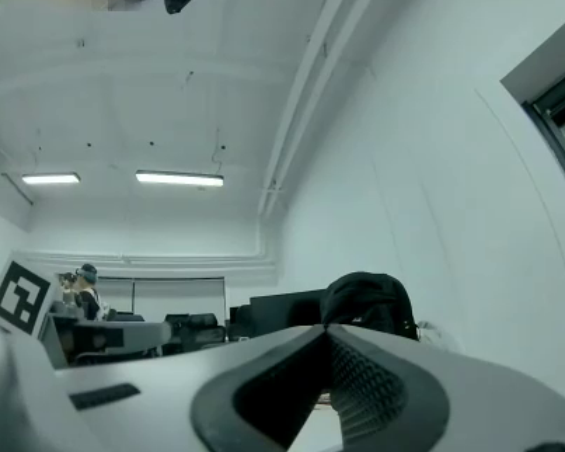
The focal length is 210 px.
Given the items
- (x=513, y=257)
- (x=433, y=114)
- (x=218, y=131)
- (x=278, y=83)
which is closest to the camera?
(x=513, y=257)

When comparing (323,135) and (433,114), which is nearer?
(433,114)

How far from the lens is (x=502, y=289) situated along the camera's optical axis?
0.491 metres

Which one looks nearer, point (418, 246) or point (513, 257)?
point (513, 257)

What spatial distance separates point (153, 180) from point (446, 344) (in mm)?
3336

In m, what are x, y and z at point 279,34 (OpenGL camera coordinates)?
(-0.117, 1.786, -1.623)

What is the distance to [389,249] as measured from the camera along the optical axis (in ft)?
3.775

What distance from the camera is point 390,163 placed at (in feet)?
3.740

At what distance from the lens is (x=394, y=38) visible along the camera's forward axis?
3.345 ft

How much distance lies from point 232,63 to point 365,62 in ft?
4.339

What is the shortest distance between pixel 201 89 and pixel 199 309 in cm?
324.0

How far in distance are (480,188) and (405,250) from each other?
517 mm

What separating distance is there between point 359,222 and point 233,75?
6.521ft

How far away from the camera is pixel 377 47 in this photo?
3.930 feet

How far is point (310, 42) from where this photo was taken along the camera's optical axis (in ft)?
4.087

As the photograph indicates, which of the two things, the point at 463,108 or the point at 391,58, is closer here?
the point at 463,108

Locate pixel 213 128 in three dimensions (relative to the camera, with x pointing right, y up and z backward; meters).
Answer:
(-0.930, 1.258, -2.674)

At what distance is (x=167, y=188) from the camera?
3503 mm

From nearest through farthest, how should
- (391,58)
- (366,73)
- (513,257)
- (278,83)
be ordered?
(513,257), (391,58), (366,73), (278,83)

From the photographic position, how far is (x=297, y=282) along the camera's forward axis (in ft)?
9.490

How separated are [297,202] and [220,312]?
2.309 metres

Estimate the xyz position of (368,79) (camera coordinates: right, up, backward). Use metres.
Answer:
(0.601, 1.135, -1.339)

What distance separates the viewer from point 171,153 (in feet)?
9.844
